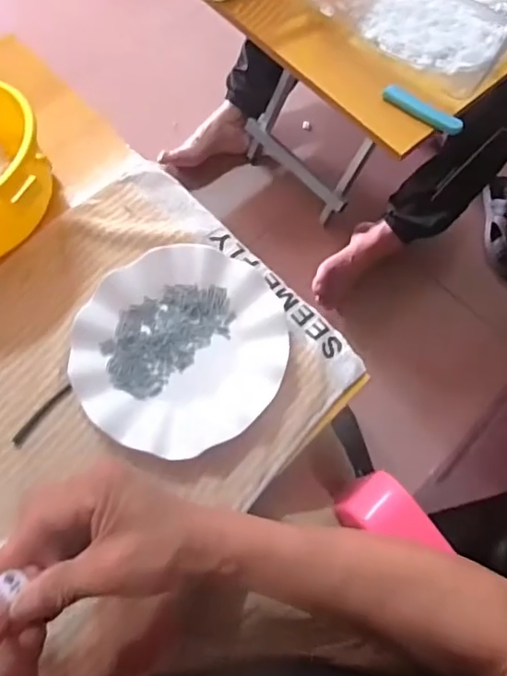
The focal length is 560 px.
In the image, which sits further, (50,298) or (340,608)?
(50,298)

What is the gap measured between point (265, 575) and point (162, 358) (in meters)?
0.206

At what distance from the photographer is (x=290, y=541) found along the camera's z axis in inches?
15.29

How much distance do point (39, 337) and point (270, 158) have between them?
2.636 feet

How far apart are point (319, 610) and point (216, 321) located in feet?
0.808

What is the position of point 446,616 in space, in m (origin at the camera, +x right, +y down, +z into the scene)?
(0.129, 0.179, 0.381)

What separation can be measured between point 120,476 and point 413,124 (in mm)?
499

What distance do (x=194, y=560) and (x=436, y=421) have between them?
769mm

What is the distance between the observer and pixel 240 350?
50.6cm

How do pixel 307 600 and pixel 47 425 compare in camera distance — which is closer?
pixel 307 600

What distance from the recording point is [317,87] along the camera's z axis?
2.104 feet

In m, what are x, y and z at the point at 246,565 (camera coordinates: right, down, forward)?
(-0.002, 0.143, 0.380)

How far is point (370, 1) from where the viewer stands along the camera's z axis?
2.202 feet

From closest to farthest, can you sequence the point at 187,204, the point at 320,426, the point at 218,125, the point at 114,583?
the point at 114,583 → the point at 320,426 → the point at 187,204 → the point at 218,125

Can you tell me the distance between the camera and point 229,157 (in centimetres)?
121.0

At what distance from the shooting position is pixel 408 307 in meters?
1.025

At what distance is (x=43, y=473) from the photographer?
48.6cm

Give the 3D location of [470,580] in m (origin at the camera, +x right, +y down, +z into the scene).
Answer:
(0.148, 0.159, 0.386)

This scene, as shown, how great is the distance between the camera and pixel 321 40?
0.655 m

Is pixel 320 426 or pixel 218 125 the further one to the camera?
pixel 218 125

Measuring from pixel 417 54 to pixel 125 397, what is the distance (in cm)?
52.8

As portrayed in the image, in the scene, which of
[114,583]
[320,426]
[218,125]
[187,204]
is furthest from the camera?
[218,125]

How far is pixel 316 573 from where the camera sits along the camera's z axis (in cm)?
38.7
